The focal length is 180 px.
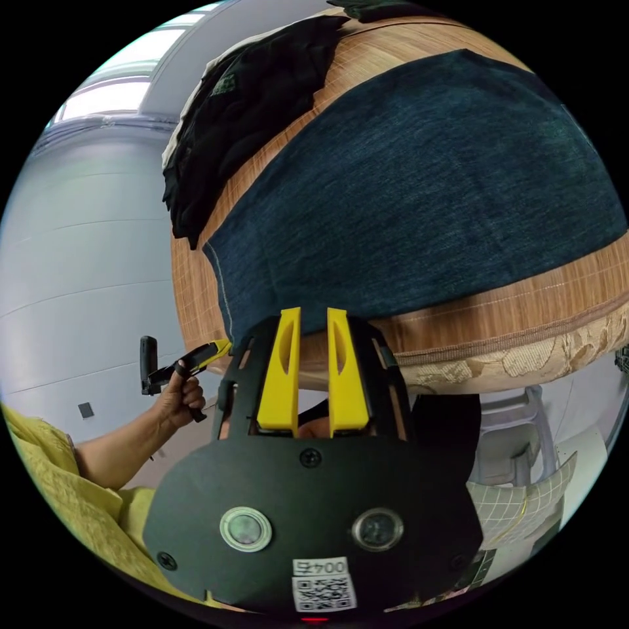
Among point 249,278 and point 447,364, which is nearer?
point 447,364

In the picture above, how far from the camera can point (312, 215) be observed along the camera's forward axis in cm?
17.3

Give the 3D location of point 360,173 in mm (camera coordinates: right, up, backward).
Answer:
(41, 135, -134)

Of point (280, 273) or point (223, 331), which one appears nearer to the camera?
point (280, 273)

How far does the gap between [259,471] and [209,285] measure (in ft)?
1.402

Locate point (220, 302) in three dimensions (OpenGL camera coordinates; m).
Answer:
(-0.189, 0.036, -0.327)

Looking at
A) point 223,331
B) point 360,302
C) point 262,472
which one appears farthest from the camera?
point 223,331

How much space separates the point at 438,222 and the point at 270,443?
0.164m

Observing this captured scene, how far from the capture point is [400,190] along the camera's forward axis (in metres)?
0.118

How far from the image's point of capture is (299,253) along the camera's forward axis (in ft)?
0.626

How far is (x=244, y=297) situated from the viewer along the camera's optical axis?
0.270 metres

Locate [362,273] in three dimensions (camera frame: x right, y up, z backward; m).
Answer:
(0.040, 0.041, -0.151)

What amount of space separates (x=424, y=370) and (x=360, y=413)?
103mm

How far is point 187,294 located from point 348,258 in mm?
545

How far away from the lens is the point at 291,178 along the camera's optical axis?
0.180 metres

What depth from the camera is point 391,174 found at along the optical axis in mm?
118

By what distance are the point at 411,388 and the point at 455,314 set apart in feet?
0.252

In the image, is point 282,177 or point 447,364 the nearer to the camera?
point 447,364

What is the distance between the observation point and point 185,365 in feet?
0.829

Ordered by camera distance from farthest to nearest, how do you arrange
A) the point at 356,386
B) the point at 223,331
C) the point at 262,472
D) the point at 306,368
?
the point at 223,331 → the point at 306,368 → the point at 356,386 → the point at 262,472

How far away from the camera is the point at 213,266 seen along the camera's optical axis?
32.1 cm

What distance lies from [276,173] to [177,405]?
0.388 meters

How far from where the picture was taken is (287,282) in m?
0.207
